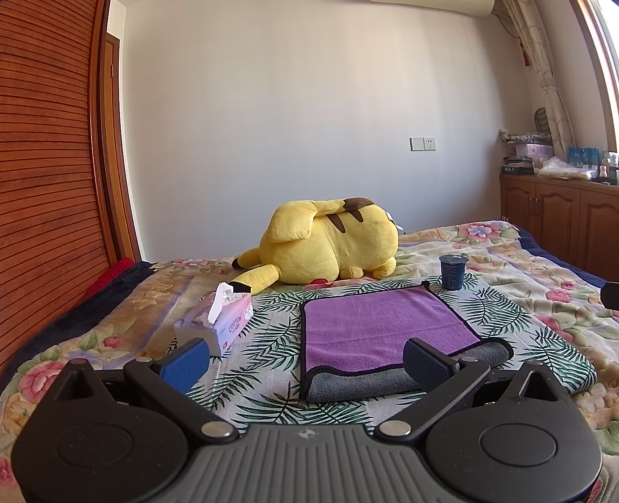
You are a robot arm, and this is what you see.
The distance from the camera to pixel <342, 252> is 0.81 meters.
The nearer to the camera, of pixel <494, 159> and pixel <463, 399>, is pixel <463, 399>.
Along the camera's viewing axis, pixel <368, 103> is 1.66 meters out.
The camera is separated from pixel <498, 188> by 1.78 meters.
